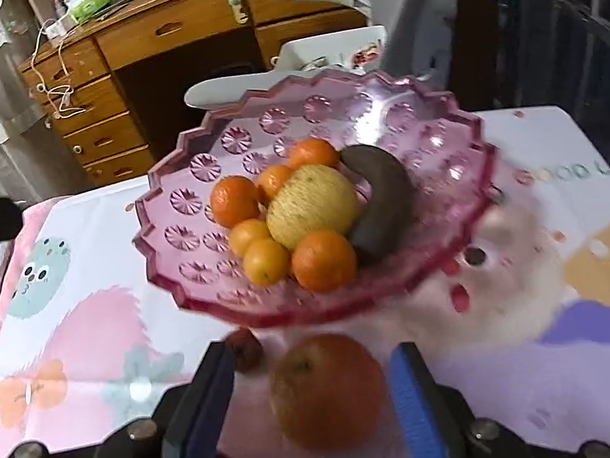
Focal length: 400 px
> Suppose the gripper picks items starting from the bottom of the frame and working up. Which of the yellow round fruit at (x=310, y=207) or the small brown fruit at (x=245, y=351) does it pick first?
the small brown fruit
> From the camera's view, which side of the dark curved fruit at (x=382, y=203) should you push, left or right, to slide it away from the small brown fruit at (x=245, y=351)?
left
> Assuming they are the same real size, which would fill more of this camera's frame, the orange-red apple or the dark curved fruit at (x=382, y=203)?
the orange-red apple
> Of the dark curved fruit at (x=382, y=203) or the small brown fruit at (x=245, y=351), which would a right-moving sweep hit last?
the dark curved fruit
